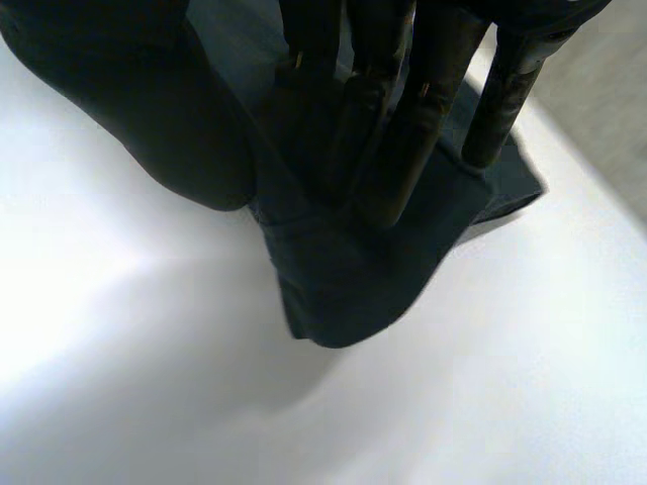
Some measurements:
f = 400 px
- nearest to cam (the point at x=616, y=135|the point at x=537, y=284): The point at x=537, y=284
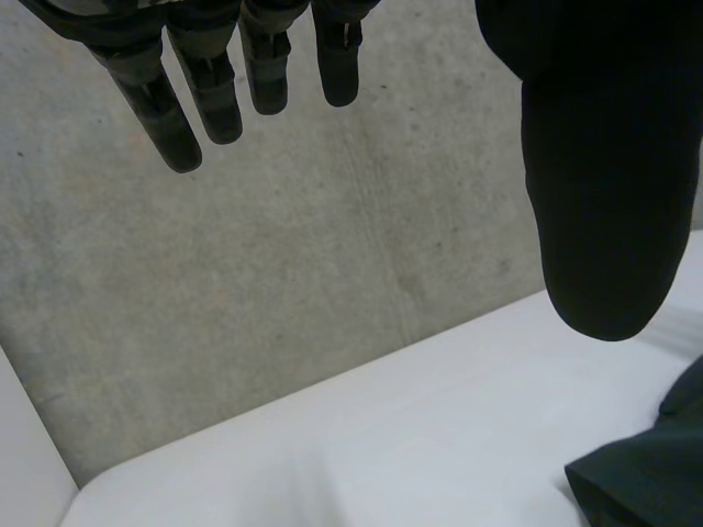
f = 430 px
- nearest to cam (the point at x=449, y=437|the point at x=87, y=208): The point at x=449, y=437
